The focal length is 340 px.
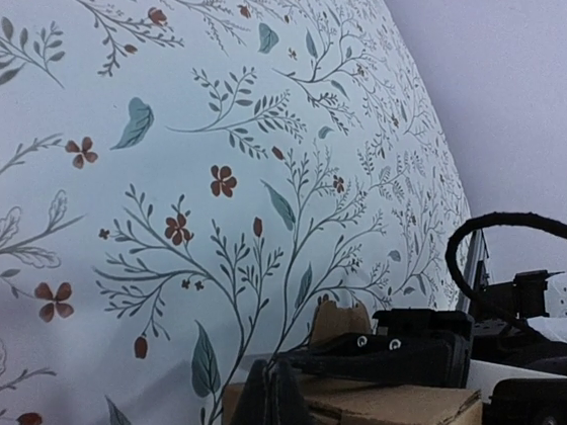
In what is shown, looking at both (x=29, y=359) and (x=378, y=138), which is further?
(x=378, y=138)

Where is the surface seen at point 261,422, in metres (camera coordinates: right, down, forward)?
(-0.004, 0.045, 0.065)

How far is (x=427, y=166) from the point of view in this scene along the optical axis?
0.434 metres

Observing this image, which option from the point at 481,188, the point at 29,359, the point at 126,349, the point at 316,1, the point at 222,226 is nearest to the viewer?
the point at 29,359

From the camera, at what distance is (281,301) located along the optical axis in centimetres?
17.4

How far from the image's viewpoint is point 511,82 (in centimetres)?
51.7

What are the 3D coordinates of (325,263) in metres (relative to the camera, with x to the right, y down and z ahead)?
(0.026, 0.031, 0.209)

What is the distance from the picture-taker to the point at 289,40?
0.786ft

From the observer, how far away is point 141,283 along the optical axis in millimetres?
120

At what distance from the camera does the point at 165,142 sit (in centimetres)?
14.2

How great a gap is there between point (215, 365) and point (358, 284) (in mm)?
128

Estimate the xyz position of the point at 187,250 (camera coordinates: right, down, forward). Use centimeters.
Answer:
(-4.0, 1.6, 13.9)

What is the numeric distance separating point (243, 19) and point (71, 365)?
0.710ft

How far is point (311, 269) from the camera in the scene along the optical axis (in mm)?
197

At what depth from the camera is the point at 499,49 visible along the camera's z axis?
0.506m

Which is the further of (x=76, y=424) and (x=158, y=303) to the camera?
(x=158, y=303)

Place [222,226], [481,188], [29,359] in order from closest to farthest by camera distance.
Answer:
1. [29,359]
2. [222,226]
3. [481,188]

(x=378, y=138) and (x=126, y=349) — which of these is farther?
(x=378, y=138)

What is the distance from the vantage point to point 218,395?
132 mm

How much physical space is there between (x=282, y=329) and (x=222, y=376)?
1.74 inches

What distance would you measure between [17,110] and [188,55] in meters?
0.094

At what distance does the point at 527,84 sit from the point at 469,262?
0.348 m

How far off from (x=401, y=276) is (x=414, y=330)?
0.394ft
